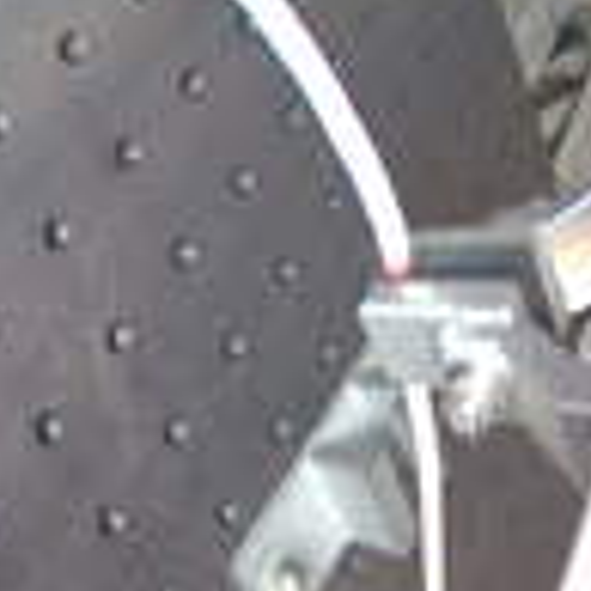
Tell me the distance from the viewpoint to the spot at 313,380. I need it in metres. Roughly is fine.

~0.19 m

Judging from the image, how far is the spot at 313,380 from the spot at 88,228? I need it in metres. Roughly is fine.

~0.08 m

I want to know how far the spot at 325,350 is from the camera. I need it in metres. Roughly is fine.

~0.20 m

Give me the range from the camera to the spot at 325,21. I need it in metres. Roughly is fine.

~0.20 m

